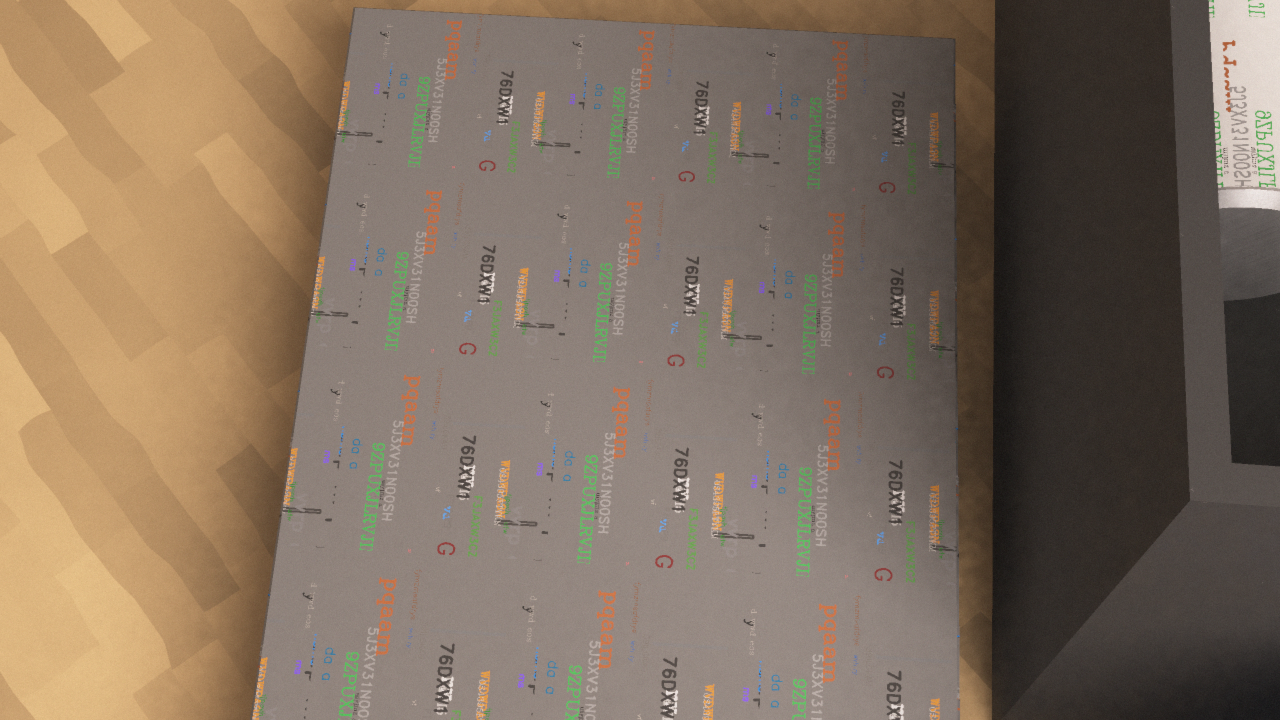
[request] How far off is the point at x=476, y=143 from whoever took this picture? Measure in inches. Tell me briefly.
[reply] Approximately 22.7 in.
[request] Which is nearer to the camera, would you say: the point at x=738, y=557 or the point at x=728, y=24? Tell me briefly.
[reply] Closer: the point at x=738, y=557
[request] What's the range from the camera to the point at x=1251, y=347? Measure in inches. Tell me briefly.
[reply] Depth: 23.9 in.
